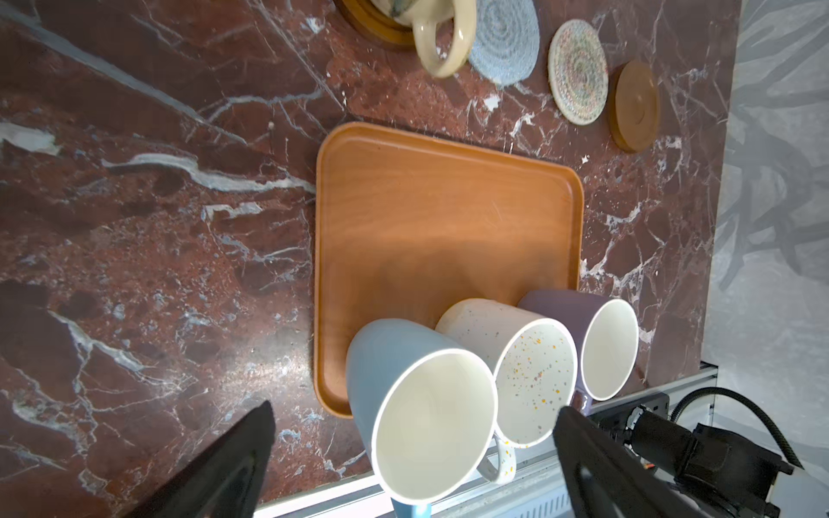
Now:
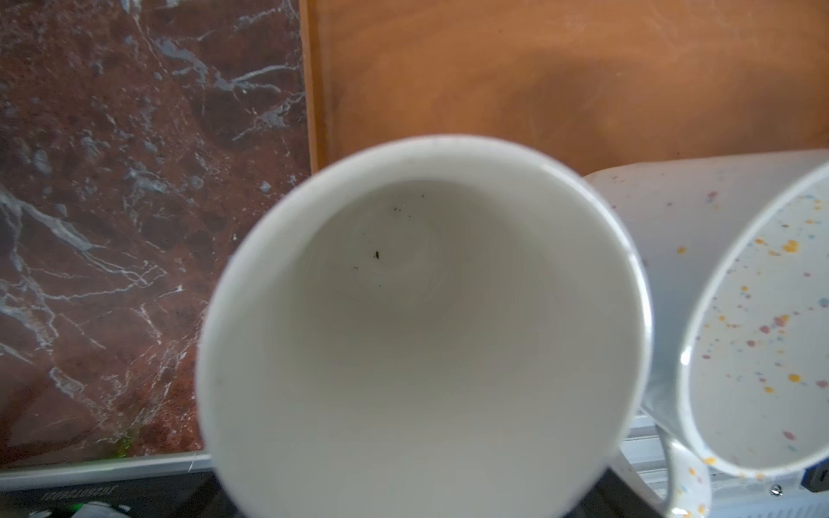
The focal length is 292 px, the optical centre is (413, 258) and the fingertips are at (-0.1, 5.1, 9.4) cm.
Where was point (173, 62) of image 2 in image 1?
[228, 247]
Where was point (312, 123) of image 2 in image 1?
[317, 279]
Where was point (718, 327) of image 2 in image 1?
[522, 379]
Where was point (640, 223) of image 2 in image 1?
[476, 341]
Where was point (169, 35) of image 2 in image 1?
[228, 232]
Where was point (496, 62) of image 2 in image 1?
[414, 243]
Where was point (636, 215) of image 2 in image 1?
[477, 335]
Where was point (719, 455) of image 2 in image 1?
[510, 440]
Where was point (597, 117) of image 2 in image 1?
[464, 268]
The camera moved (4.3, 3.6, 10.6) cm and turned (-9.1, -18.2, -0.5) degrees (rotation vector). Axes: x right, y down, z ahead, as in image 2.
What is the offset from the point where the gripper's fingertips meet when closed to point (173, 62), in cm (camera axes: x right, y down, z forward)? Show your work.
Same point in image 1: (228, 247)
Lens distortion: small
With the camera's turn undone = (228, 247) rotated by (9.1, 18.2, 0.5) degrees = (338, 203)
Parallax in x = 338 - 173 = 165 px
Pixels from centre = 338 - 413 = -75 px
Depth = (focal length * move right - pixels from centre * move ahead) / parallax = (292 * 4.3 - (-75) * 10.6) / 165 = (1255.6 - (-795)) / 165 = 2050.6 / 165 = 12.4 cm
Right of the camera ≈ -10.2 cm
Down from the camera ≈ -7.8 cm
Offset = (right, down, depth) - fingertips = (-10.2, -7.8, 12.4) - (-0.1, 5.1, 9.4) = (-10.1, -12.9, 3.0) cm
If I closed now, would that point be between the fingertips? no
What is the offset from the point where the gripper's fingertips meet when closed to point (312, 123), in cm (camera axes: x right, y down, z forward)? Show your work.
Same point in image 1: (317, 279)
Lens distortion: small, but non-square pixels can throw off triangulation
Depth ≈ 12.3 cm
Right of the camera ≈ -4.3 cm
Down from the camera ≈ -5.3 cm
Offset = (right, down, depth) - fingertips = (-4.3, -5.3, 12.3) - (-0.1, 5.1, 9.4) = (-4.2, -10.4, 2.9) cm
If I closed now, would that point be between the fingertips? no
